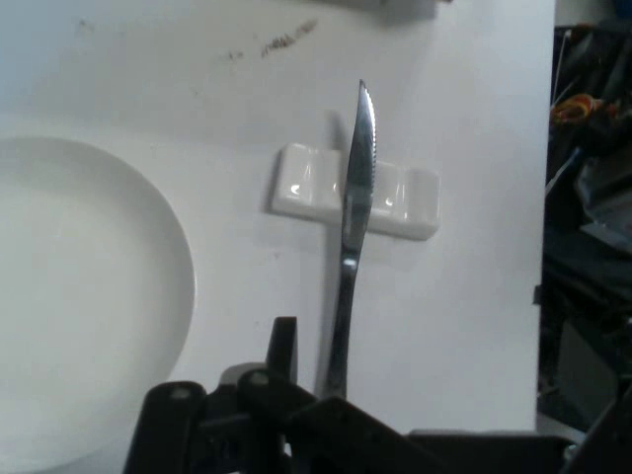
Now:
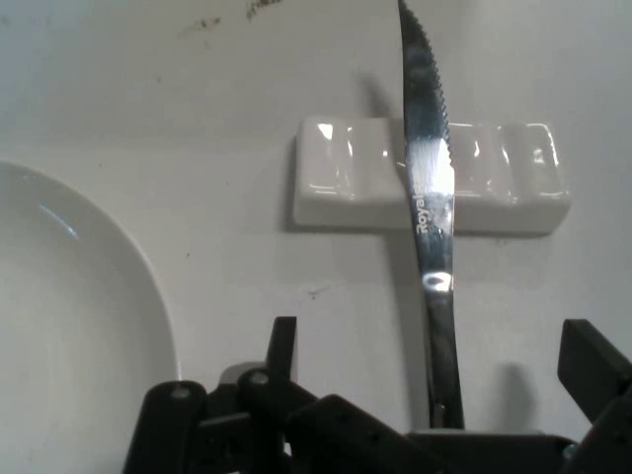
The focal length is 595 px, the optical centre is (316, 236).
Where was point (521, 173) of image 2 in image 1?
[415, 203]
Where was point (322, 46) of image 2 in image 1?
[309, 86]
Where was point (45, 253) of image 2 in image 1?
[115, 206]
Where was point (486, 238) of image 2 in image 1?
[388, 237]
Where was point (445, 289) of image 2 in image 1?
[354, 267]
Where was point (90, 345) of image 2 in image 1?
[139, 267]
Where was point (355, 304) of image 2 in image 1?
[301, 266]
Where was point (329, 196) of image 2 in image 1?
[295, 199]
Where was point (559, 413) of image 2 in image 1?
[405, 346]
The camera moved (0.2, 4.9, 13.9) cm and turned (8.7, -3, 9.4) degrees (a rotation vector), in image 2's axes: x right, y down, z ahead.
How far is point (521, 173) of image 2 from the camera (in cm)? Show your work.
Match in image 1: (415, 203)
Lens distortion: small
Corrected for the turn = (415, 203) rotated by (-8.7, 3, -9.4) degrees = (448, 275)
Parallax in y = 275 − 173 = 102 px
Pixels from centre = 275 − 236 = 39 px
Depth = (focal length × move down − pixels from centre × move ahead) ÷ parallax = (595 × 4.9 − 39 × 13.9) ÷ 102 = (2915.5 − 542.1) ÷ 102 = 2373.4 ÷ 102 = 23.3 cm
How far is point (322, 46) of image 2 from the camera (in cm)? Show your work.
Match in image 1: (309, 86)
Lens distortion: small
Corrected for the turn = (309, 86) rotated by (-8.7, 3, -9.4) degrees = (323, 179)
Parallax in y = 179 − 46 = 133 px
Pixels from centre = 179 − 236 = -57 px
Depth = (focal length × move down − pixels from centre × move ahead) ÷ parallax = (595 × 4.9 − (-57) × 13.9) ÷ 133 = (2915.5 − (-792.3)) ÷ 133 = 3707.8 ÷ 133 = 27.9 cm
